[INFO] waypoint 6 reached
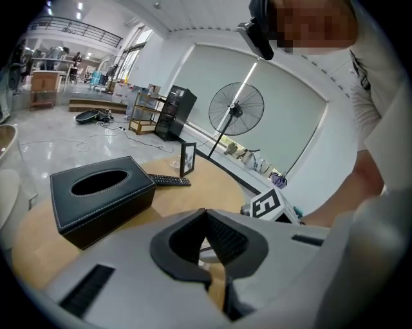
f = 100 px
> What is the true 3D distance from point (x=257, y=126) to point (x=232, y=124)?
0.77 m
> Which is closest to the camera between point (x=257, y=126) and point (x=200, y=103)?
point (x=257, y=126)
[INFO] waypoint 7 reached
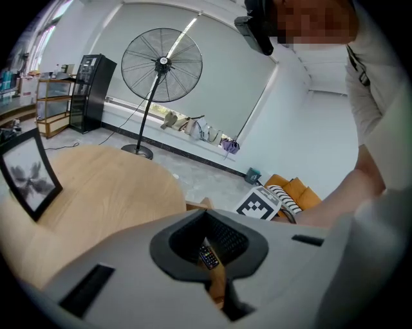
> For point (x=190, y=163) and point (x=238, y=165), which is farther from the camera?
point (x=238, y=165)
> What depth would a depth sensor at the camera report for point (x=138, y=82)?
0.67 m
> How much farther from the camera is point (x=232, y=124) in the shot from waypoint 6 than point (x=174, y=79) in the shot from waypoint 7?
0.57 m
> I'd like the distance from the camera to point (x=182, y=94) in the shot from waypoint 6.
1.54 m
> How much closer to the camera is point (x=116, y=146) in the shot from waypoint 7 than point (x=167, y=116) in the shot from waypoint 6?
0.72 m
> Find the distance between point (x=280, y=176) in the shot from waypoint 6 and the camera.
1.63 m
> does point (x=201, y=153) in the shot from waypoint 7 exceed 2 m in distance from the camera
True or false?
false
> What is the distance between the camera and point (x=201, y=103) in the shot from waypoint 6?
2.08 m
